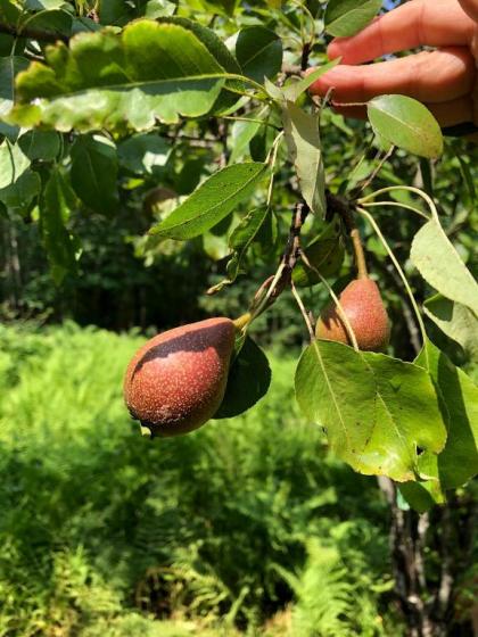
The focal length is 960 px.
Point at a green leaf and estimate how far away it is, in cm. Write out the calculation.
Position in the image: (121, 81)
Edges: (18, 94), (221, 67)
Size in the image = √((221 − 18)² + (94 − 67)²) = 205 px
True size ≈ 6.0 cm
Distance from the camera = focal length × true size ÷ size in the image = 960 × 6.0 ÷ 205 = 28.1 cm
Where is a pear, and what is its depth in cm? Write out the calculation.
Position in the image: (180, 377)
Edges: (141, 423), (229, 319)
Size in the image = √((229 − 141)² + (423 − 319)²) = 136 px
True size ≈ 4.4 cm
Distance from the camera = focal length × true size ÷ size in the image = 960 × 4.4 ÷ 136 = 31.1 cm
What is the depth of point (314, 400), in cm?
32.0
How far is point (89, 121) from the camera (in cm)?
27.9
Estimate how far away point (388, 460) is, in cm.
30.8
